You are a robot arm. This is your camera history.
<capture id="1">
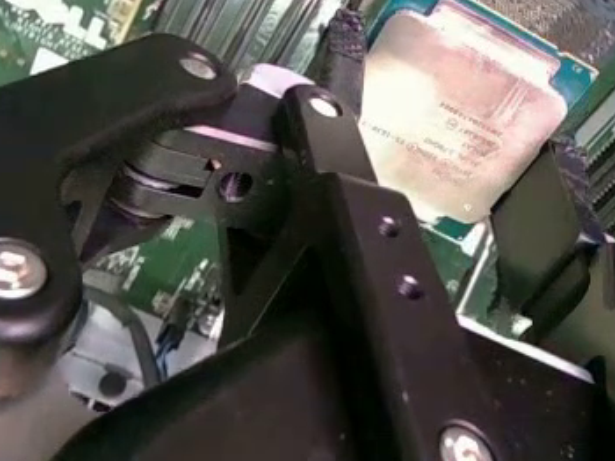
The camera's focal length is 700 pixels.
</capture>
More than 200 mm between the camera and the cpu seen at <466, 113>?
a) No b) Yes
a
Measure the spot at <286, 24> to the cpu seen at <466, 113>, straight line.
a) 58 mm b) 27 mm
a
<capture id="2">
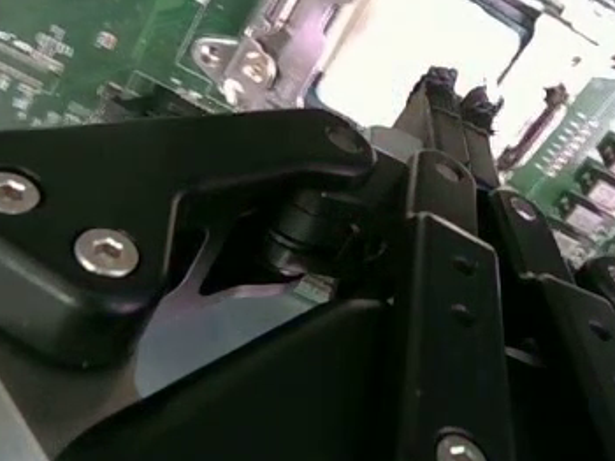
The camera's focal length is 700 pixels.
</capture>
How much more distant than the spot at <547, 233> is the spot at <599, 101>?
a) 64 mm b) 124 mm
a
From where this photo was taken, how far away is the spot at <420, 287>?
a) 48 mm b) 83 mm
b
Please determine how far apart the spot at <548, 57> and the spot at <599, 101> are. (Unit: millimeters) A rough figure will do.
23 mm
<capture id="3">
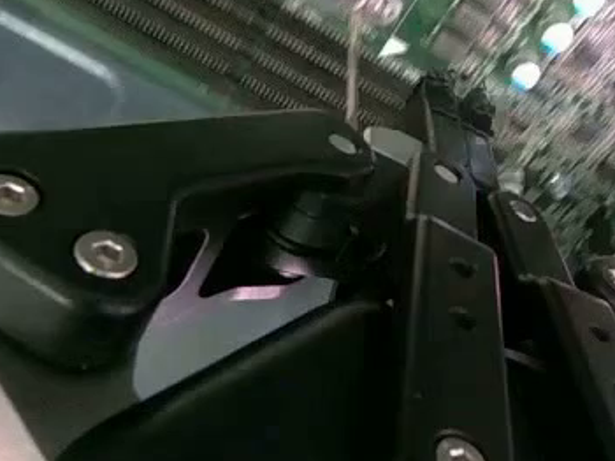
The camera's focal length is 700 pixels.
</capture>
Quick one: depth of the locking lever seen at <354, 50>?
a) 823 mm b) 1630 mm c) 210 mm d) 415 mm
c
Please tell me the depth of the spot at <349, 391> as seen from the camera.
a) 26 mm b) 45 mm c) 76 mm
c
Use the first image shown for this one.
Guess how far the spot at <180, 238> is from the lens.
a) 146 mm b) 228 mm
b
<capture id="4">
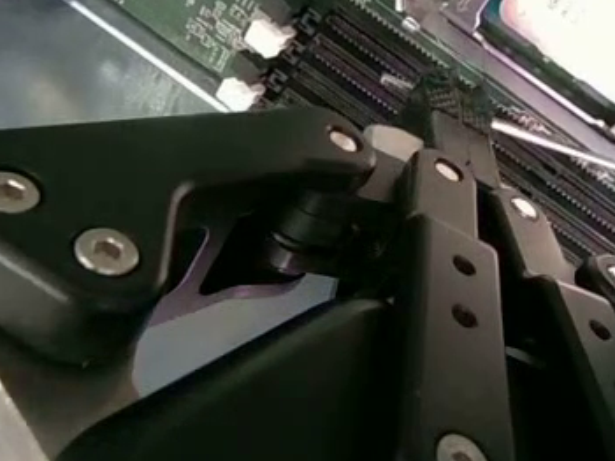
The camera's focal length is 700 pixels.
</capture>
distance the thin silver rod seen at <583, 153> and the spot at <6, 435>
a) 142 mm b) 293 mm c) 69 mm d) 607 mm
a
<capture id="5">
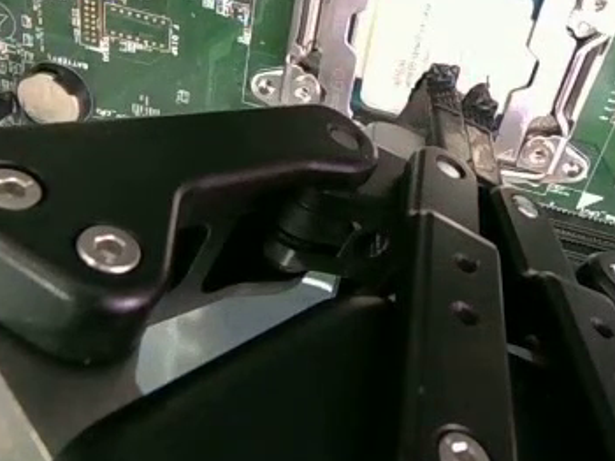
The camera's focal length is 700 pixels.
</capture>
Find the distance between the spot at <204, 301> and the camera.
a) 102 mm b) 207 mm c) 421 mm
a
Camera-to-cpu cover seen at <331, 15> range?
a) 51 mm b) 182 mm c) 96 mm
b
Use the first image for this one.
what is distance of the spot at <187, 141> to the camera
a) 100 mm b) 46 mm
a
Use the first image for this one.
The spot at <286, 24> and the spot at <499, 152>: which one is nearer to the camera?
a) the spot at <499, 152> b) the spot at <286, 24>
a
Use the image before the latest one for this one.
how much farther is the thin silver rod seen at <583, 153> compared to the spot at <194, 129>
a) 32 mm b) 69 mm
b
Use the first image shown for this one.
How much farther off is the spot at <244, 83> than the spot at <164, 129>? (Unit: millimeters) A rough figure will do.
20 mm
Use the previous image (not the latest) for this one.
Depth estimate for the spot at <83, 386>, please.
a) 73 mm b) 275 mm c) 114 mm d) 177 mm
a
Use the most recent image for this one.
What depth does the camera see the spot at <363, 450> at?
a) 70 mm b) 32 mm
a
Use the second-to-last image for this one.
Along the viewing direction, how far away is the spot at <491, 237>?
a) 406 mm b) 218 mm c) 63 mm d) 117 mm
d
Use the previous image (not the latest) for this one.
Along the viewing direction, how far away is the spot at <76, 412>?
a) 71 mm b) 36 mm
a
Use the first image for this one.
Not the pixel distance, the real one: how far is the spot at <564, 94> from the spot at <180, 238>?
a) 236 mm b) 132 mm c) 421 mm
b
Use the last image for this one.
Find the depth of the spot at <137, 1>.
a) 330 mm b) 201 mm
b
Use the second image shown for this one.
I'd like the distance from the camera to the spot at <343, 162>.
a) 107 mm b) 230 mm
a
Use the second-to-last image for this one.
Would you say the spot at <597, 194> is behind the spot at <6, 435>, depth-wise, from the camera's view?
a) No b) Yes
b
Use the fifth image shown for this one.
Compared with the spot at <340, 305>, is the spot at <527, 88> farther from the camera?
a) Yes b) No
a
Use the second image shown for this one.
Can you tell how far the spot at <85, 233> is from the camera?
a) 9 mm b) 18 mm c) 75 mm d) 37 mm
c
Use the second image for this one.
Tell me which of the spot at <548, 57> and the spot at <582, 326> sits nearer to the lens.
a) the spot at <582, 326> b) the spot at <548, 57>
a
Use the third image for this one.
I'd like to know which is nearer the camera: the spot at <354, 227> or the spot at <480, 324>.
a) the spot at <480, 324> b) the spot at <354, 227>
a
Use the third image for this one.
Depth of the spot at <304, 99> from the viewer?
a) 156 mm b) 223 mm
b
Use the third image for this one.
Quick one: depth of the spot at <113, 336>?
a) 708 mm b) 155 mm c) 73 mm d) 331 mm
c
